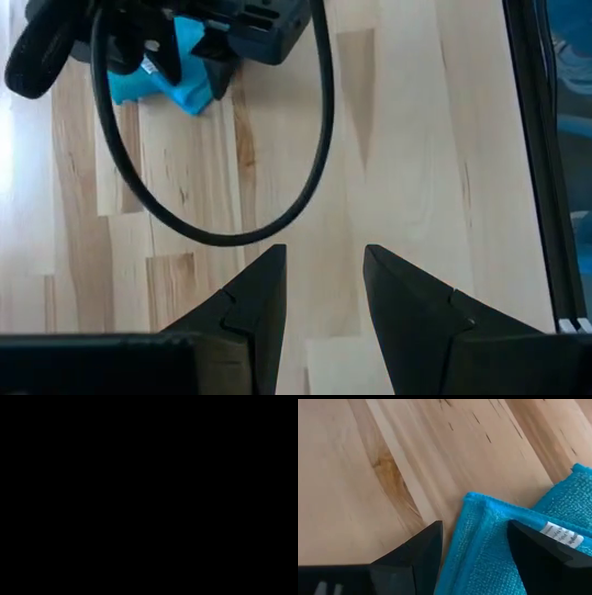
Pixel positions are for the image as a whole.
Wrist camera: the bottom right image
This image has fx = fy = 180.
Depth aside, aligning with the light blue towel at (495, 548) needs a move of 1 centimeter right and 1 centimeter down.
